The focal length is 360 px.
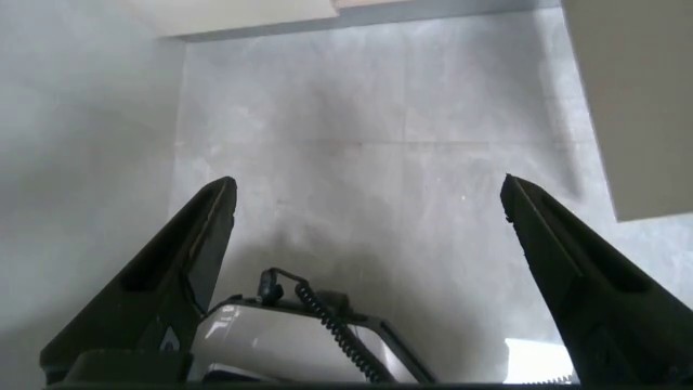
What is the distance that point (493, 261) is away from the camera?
66.3 cm

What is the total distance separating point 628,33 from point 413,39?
16.73 inches

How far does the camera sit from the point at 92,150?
68.2cm

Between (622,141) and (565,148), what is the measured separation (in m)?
0.235

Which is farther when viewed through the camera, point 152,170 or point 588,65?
point 152,170

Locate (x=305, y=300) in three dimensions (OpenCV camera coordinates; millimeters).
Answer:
(-55, 151, 504)

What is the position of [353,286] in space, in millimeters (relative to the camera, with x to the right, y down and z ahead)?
(18, 189, 727)

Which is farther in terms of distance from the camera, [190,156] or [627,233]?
[190,156]

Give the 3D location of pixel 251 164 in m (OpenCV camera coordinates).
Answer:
(-0.218, -0.072, 0.827)

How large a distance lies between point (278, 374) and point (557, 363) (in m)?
0.490

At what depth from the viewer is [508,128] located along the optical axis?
69.3 cm

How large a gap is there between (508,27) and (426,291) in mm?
560

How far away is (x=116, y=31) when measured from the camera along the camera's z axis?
2.318 ft

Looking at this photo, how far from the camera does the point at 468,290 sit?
669 millimetres

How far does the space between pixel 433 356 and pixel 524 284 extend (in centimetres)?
21.9

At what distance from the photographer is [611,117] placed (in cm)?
45.8

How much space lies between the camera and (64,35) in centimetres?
61.9

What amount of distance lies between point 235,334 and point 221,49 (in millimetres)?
696

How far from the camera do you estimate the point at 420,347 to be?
678mm

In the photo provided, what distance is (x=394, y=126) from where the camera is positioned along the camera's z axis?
0.750 meters
